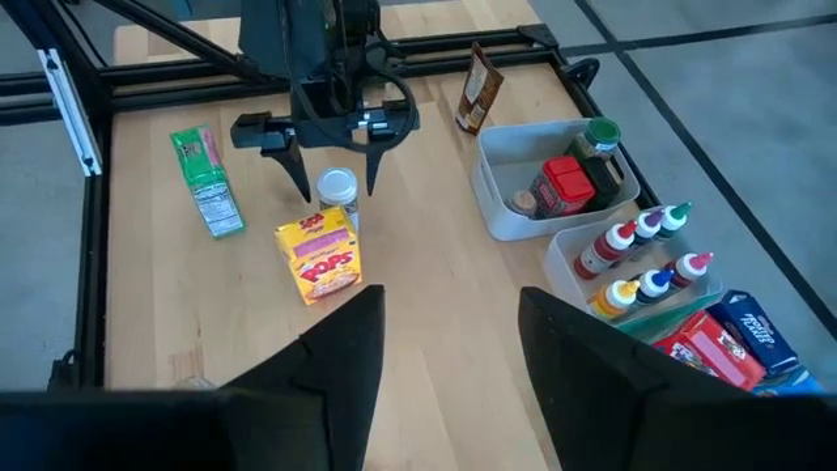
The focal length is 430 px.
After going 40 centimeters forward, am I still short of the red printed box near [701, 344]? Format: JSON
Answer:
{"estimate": false}
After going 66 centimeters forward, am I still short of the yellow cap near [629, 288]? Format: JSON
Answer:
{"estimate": false}
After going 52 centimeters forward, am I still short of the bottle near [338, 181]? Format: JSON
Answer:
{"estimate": false}
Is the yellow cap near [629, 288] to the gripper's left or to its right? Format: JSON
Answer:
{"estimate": "right"}
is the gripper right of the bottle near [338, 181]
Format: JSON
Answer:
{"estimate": true}
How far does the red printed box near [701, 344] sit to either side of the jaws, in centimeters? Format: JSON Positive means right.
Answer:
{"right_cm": 26.3}
